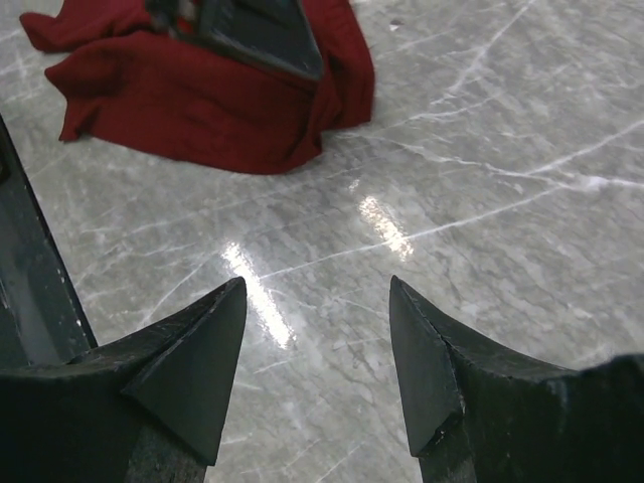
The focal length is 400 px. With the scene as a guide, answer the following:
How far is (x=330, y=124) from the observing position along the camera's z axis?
1.206 ft

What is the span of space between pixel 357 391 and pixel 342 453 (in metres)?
0.05

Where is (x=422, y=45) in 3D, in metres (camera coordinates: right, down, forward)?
(0.088, -0.186, 0.376)

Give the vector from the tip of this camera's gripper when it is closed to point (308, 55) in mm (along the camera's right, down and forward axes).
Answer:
(-9, -140, 111)

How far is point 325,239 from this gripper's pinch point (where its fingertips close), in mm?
200

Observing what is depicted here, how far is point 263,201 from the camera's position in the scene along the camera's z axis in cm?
37.2

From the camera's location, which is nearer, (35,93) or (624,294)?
(624,294)

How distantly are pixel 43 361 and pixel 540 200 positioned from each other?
475 mm

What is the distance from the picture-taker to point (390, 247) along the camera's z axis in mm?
334

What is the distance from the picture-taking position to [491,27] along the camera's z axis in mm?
365

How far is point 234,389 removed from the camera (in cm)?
33.3

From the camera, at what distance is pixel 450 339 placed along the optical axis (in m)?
0.09

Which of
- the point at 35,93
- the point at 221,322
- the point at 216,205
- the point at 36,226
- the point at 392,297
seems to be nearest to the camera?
the point at 221,322

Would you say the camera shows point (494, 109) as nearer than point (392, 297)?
No

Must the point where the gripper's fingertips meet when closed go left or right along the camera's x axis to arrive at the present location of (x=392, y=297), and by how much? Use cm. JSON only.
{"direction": "right", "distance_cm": 2.7}

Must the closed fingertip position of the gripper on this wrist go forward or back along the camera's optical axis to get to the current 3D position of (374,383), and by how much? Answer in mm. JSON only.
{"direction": "forward", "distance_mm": 160}

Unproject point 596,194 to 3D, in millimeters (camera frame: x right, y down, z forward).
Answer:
(209, -35, 307)

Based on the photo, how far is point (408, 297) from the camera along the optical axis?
122 mm

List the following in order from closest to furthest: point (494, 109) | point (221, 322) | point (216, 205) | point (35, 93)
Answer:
1. point (221, 322)
2. point (494, 109)
3. point (216, 205)
4. point (35, 93)

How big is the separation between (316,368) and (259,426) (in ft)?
0.22

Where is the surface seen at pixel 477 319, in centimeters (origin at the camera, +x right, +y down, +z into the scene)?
(11.4, 6.2, 30.4)

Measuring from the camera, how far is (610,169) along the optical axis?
31.0 centimetres

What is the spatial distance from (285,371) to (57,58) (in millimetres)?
482

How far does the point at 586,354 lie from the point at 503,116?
0.20 m

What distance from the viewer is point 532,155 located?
326 mm

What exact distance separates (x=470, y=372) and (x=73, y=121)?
52.2 cm
